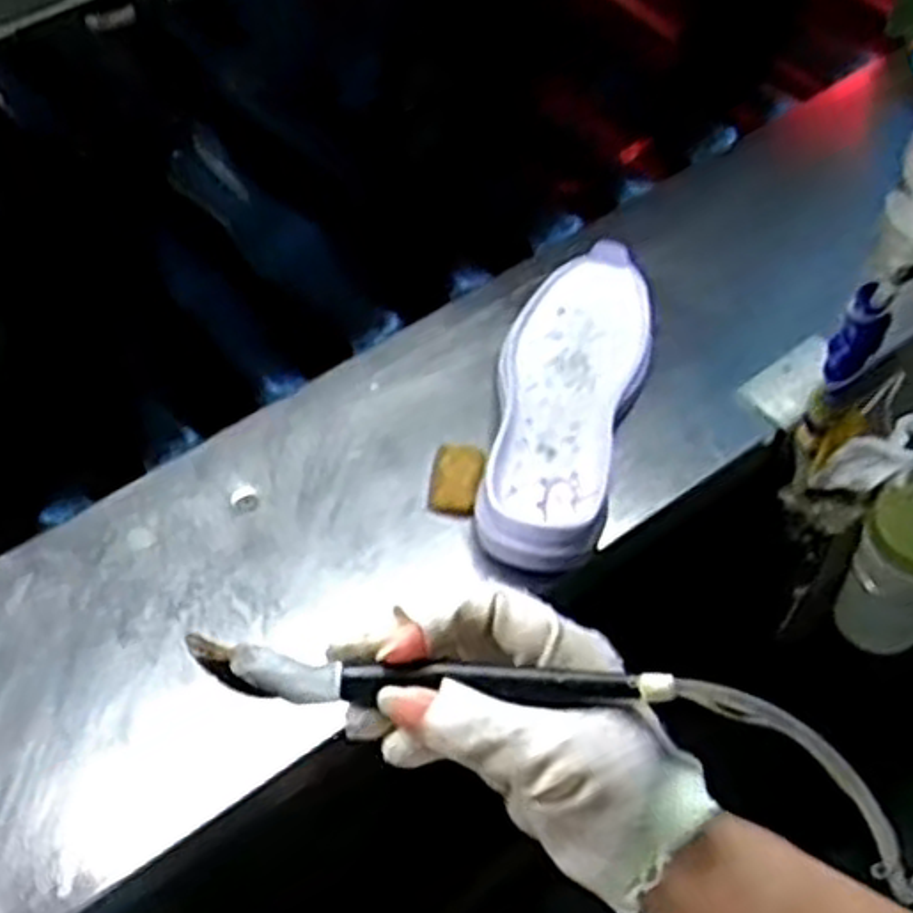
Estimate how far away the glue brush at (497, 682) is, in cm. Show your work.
Edges: (188, 654), (669, 700)
Real size across the line of sight ≈ 16.7 cm
Size in pixels = sqrt((669 - 188)^2 + (700 - 654)^2) = 483 px
Focal length ≈ 1130 px
Depth = focal length * real size / size in pixels = 1130 * 16.7 / 483 = 39.1 cm
